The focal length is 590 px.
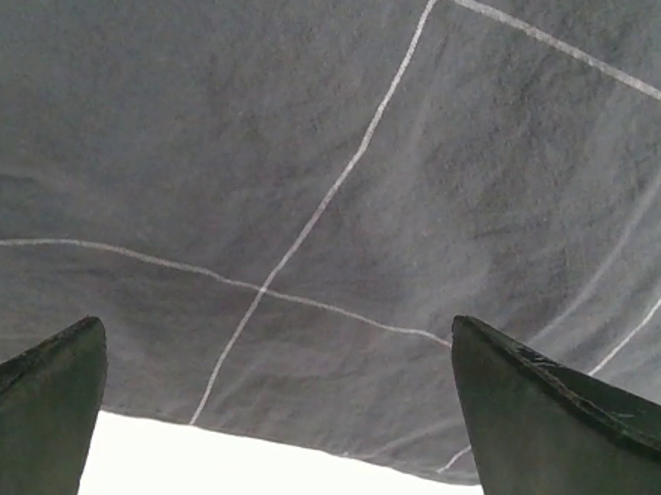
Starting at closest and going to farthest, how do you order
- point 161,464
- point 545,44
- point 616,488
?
point 616,488, point 545,44, point 161,464

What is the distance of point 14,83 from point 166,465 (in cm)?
15.6

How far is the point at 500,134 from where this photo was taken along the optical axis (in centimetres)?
13.5

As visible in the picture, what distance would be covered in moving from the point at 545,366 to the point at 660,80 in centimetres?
6.9

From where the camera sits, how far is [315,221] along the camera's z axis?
0.477ft

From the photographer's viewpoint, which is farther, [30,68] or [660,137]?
[660,137]

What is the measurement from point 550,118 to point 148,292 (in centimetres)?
10.8

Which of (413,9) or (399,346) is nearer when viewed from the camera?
(413,9)

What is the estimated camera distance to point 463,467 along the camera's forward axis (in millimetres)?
232

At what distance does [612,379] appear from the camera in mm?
196

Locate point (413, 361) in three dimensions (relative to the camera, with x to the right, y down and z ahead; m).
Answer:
(0.026, 0.036, 0.186)

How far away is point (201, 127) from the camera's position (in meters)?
0.124

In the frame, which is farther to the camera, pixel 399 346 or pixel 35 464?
pixel 399 346

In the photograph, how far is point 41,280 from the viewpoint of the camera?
0.480 ft

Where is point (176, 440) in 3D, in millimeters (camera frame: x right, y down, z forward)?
(-55, 69, 205)

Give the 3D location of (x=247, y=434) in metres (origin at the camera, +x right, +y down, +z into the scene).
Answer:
(-0.030, 0.066, 0.206)

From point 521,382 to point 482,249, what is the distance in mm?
55

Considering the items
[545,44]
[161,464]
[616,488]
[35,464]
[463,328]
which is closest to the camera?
[616,488]

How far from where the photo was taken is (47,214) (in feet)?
0.435

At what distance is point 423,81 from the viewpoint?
0.124m

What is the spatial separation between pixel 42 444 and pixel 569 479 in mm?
91

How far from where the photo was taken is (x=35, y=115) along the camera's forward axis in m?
0.116

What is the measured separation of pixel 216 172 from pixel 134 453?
0.422 ft
